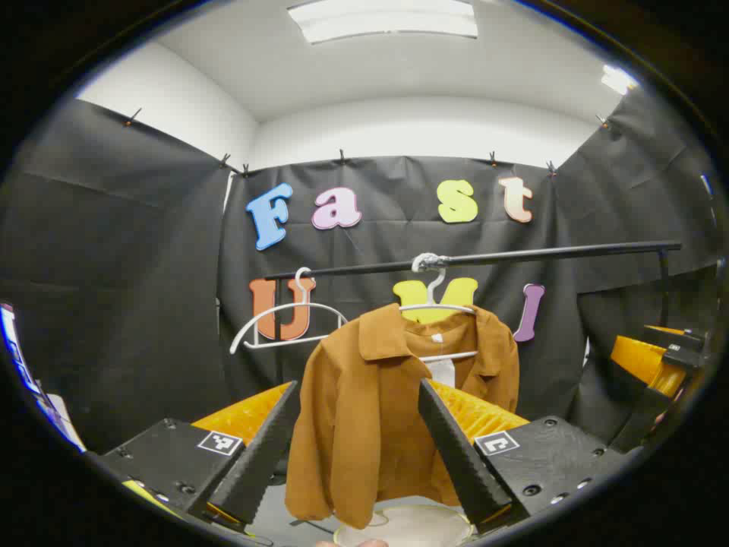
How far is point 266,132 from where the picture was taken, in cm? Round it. 213 cm.
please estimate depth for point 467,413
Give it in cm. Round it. 9 cm.
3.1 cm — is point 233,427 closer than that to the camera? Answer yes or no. No.
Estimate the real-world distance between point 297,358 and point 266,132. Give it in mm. 2631 mm.
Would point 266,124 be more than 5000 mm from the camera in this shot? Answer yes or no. No.
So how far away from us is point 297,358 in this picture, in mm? 912 mm.
